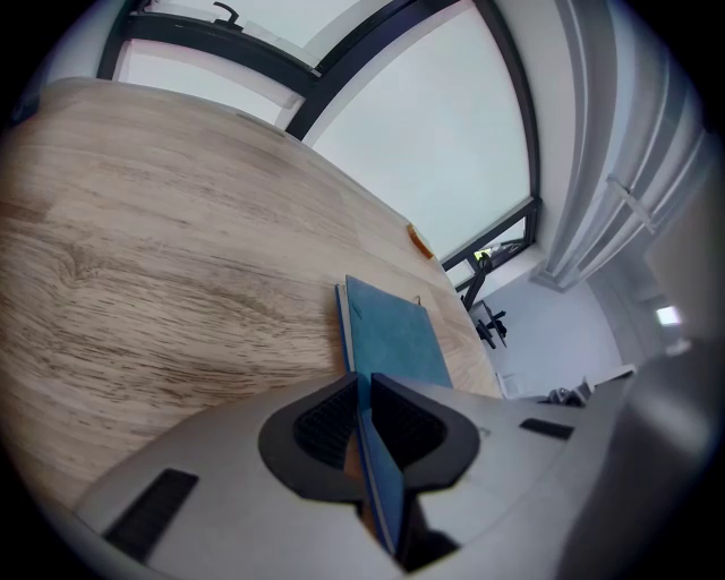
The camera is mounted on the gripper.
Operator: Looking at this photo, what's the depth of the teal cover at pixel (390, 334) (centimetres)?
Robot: around 14.6 centimetres
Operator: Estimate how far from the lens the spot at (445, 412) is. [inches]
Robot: around 2.2 inches
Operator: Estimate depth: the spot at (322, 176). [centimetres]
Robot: around 28.3 centimetres
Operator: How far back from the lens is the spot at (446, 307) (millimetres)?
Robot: around 366 millimetres
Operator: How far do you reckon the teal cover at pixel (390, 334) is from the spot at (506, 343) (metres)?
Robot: around 2.720 metres
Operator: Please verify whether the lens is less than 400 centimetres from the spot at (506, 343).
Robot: yes
